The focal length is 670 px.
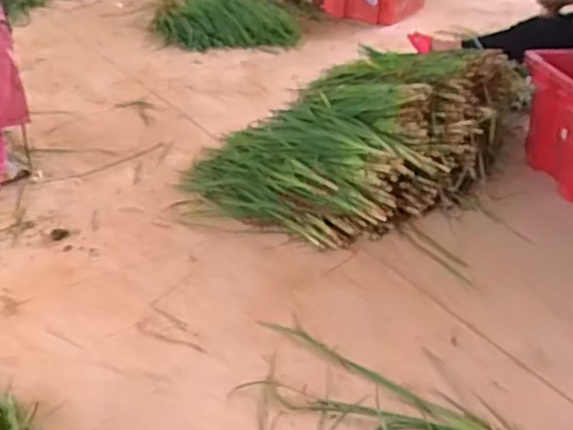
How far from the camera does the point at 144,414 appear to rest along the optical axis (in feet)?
3.580

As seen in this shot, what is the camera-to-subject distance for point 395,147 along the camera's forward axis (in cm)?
164.1

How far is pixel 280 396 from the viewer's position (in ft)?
3.733

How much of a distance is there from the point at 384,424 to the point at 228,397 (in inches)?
10.30

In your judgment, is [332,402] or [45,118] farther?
[45,118]

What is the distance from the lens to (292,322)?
51.58 inches

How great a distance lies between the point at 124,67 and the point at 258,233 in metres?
1.227

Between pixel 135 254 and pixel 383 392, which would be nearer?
pixel 383 392

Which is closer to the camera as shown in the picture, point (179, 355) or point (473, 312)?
point (179, 355)

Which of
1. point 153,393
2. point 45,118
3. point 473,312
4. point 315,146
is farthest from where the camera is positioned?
point 45,118

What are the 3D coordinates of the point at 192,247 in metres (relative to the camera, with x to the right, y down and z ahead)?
(-0.211, 0.073, 1.504)

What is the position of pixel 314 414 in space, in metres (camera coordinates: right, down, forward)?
(0.046, 0.331, 1.110)

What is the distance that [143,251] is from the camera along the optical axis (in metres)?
1.482

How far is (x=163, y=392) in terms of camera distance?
3.696ft

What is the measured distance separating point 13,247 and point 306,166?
70.5cm

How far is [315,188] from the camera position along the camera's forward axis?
5.360 ft

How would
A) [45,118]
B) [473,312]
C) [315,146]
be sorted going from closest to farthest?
[473,312] → [315,146] → [45,118]

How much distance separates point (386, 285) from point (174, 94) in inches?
46.02

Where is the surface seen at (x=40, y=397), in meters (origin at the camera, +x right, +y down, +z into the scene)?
(-0.407, 0.302, 1.118)

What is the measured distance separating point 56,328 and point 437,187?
3.102ft

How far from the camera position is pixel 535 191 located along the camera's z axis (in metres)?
1.814

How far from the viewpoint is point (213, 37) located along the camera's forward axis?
2.840 metres

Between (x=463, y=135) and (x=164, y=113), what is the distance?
3.101 feet
